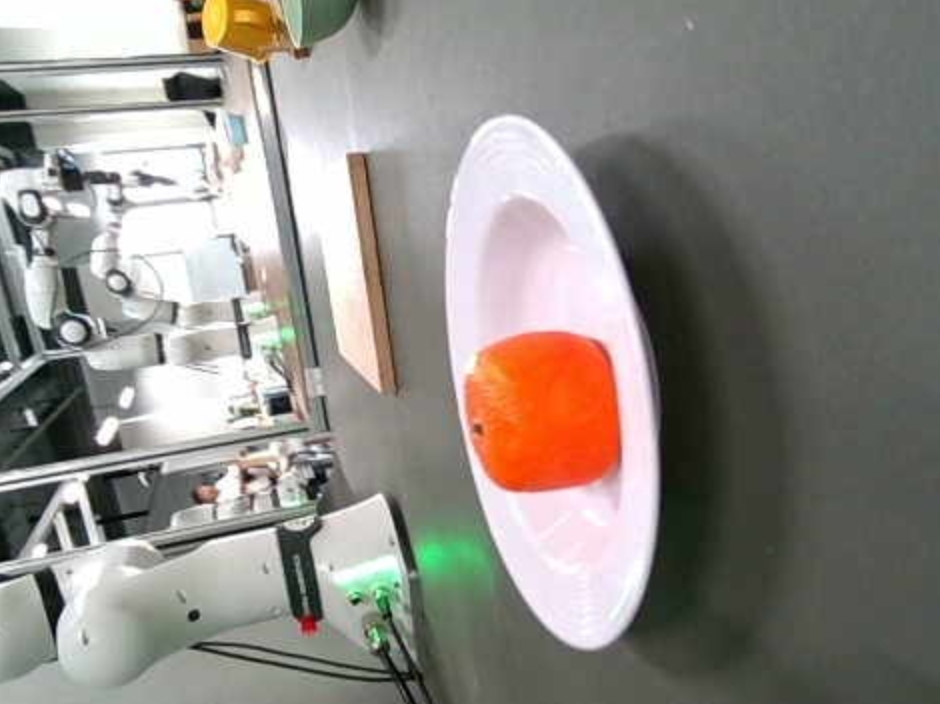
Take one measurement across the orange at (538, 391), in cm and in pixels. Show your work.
True size ≈ 6.3 cm
Edges: (532, 332), (550, 489)
Apparent size = sqrt((550 - 532)^2 + (489 - 332)^2) = 158 px
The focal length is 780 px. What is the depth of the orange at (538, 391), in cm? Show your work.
Depth = focal length * true size / apparent size = 780 * 6.3 / 158 = 31.1 cm
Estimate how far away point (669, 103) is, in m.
0.249
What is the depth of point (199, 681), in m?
1.038
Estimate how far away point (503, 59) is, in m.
0.376
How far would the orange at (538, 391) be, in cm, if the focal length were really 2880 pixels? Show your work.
Depth = focal length * true size / apparent size = 2880 * 6.3 / 158 = 114.8 cm
